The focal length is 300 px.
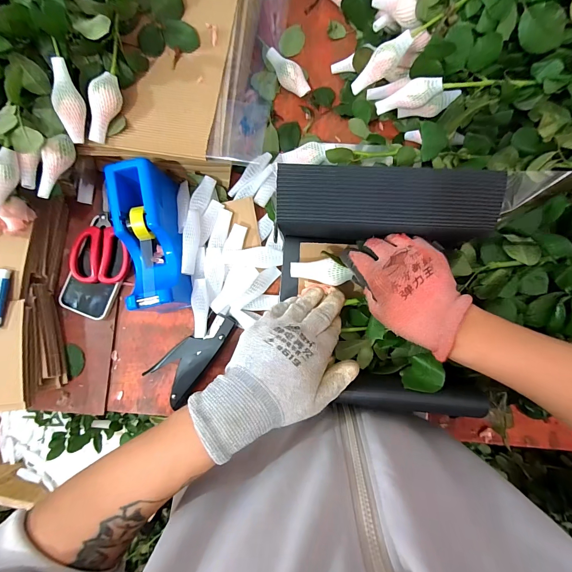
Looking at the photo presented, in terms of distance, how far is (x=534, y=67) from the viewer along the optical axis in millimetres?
363

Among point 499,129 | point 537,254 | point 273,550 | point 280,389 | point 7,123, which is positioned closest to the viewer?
point 273,550

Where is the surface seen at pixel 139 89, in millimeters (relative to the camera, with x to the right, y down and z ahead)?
(-193, -258, 402)

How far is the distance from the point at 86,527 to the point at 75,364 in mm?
318

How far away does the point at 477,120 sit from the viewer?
39.4 centimetres

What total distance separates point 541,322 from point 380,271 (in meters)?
0.20

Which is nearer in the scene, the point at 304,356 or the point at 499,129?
the point at 304,356

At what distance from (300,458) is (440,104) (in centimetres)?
47.2

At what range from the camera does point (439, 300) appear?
0.26 meters

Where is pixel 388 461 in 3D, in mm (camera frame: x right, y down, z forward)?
(79, 135, 228)

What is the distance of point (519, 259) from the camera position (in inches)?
12.81

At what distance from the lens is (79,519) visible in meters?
0.22

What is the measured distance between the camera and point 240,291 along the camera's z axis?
1.423 ft

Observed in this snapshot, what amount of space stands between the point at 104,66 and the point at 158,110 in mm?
78

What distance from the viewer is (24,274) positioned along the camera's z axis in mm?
445

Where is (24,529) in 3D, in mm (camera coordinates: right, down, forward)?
(-188, 176, 221)

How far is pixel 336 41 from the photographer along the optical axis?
0.50m

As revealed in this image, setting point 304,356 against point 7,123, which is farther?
point 7,123

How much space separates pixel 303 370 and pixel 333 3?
1.944 feet

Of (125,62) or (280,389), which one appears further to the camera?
(125,62)

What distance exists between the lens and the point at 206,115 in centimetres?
38.8

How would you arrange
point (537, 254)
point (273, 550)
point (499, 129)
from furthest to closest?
point (499, 129)
point (537, 254)
point (273, 550)

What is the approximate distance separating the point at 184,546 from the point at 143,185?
0.37 meters
